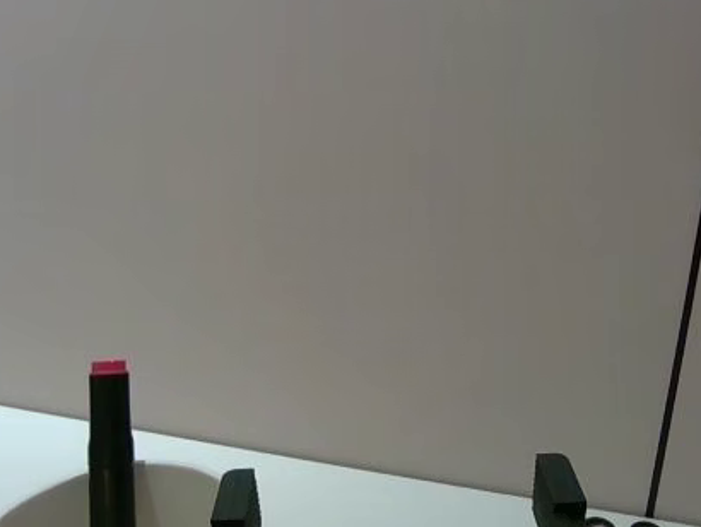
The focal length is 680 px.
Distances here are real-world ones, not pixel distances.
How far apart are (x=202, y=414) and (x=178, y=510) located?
21.5 centimetres

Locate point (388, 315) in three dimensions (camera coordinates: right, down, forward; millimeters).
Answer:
(23, 31, 400)

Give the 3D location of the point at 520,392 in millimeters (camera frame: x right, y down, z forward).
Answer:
(100, 76, 388)

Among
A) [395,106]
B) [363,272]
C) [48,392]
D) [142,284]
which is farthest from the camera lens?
[48,392]

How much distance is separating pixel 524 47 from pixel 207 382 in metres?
0.291

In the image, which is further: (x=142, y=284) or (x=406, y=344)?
(x=142, y=284)

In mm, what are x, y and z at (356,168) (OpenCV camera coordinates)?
(4, -53, 377)

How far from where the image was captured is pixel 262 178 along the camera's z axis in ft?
1.305

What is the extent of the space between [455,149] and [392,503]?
0.710ft

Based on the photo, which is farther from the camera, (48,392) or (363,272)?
(48,392)

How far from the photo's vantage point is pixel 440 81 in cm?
34.7

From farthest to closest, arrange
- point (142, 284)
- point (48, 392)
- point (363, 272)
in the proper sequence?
point (48, 392)
point (142, 284)
point (363, 272)

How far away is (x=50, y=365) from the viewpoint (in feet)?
1.637

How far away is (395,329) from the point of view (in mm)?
401

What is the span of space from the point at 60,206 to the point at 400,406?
0.846 ft

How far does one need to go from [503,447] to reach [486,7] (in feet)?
0.819

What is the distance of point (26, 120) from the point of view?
1.437 ft

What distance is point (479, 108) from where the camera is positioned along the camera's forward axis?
345 millimetres

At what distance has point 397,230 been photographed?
1.250 feet

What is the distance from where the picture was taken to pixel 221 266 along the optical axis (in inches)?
16.78

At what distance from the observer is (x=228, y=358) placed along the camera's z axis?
0.448 meters

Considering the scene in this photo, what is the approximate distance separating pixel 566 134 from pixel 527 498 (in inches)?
8.69

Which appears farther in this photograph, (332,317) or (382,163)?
(332,317)
